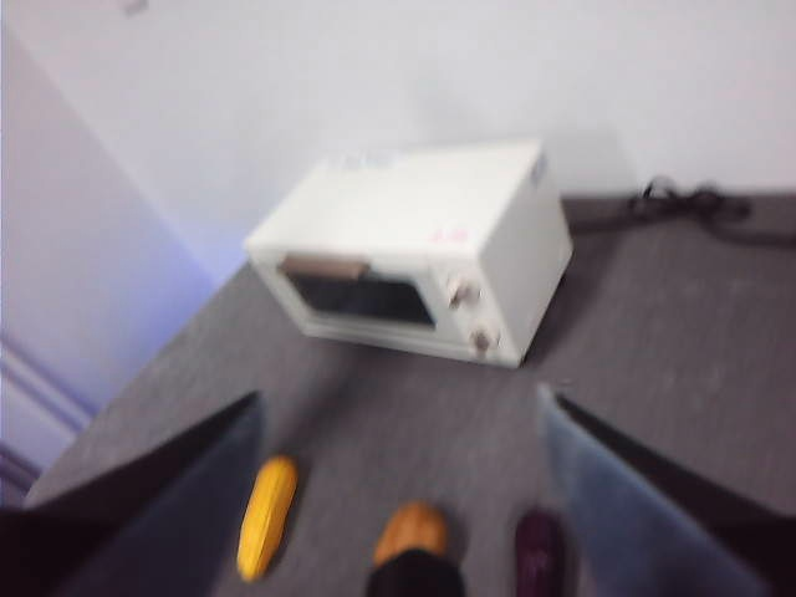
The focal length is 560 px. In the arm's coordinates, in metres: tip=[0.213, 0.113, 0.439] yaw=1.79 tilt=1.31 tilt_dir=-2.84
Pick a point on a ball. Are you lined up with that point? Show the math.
Ball: at (411, 532)
Where the gripper would land if lowered vertically: below the image
Error right in the image ≈ -0.113 m
Error up in the image ≈ 0.193 m
Image right, in the arm's axes = (cos(yaw), sin(yaw)) = (cos(1.79), sin(1.79)) = (-0.217, 0.976)
Image up, in the arm's axes = (-sin(yaw), cos(yaw)) = (-0.976, -0.217)
Move = error right · image right + error up · image up = -0.113 · (-0.217, 0.976) + 0.193 · (-0.976, -0.217) = (-0.164, -0.152) m
New position = tip + move = (0.213, 0.113) + (-0.164, -0.152) = (0.049, -0.039) m
Length of the move = √((-0.164)² + (-0.152)²) = 0.224 m
Lined up (within 0.02 m)? 0.224 ≥ 0.02, so no
